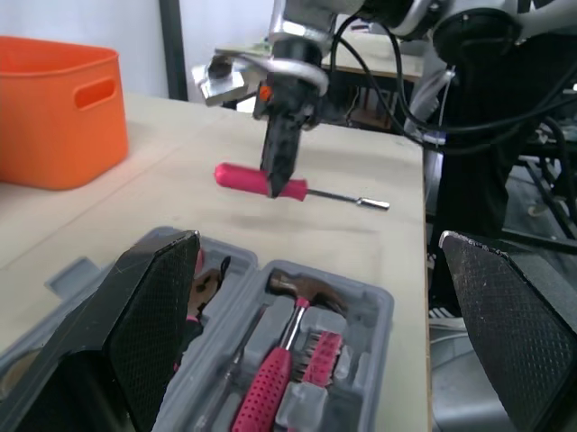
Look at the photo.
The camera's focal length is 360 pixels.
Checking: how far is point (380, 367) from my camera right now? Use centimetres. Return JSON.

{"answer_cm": 25.5}

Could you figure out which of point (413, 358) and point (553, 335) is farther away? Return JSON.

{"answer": "point (413, 358)"}

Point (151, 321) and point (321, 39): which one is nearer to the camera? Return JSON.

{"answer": "point (151, 321)"}

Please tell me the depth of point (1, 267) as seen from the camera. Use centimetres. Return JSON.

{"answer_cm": 33.0}

